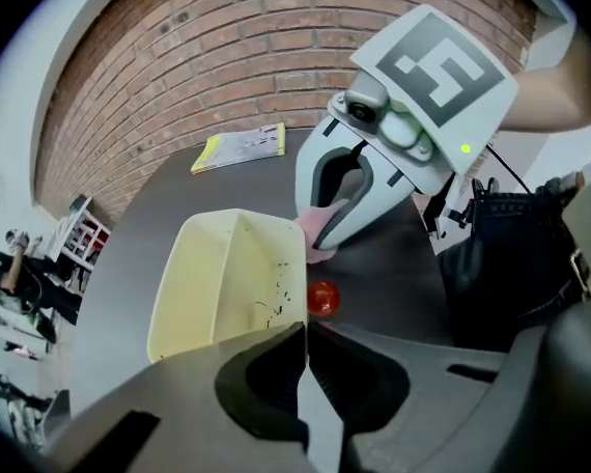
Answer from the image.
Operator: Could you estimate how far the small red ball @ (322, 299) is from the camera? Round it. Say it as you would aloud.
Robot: thirteen centimetres
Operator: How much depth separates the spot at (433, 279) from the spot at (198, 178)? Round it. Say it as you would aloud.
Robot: twenty-one centimetres
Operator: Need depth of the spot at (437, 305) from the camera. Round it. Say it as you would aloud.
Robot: fourteen centimetres
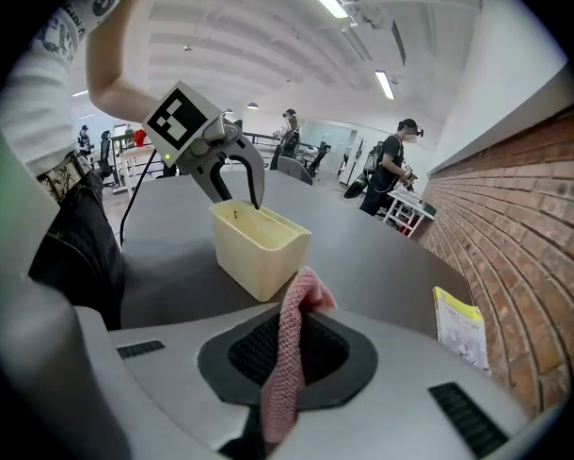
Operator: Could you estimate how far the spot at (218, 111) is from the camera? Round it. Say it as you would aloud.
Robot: thirteen centimetres
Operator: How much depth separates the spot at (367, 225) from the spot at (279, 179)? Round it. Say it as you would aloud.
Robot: thirty centimetres
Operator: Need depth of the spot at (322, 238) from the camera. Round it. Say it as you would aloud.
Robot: thirty-six centimetres
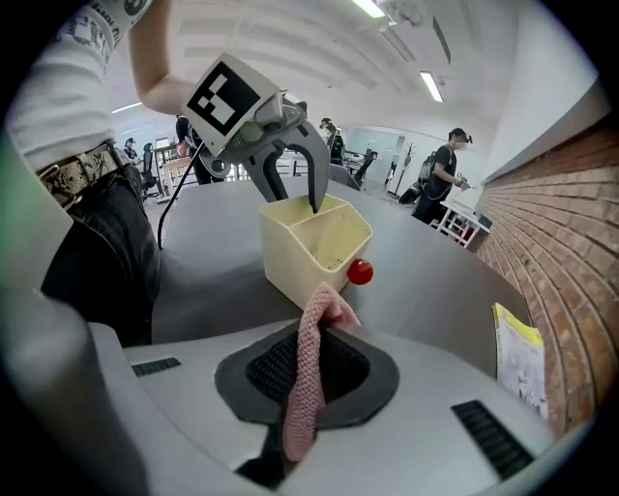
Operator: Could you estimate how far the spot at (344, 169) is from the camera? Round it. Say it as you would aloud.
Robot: one hundred seventeen centimetres
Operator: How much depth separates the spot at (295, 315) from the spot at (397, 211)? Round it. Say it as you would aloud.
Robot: forty-one centimetres
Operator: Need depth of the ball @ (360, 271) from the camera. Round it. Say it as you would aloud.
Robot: seventeen centimetres
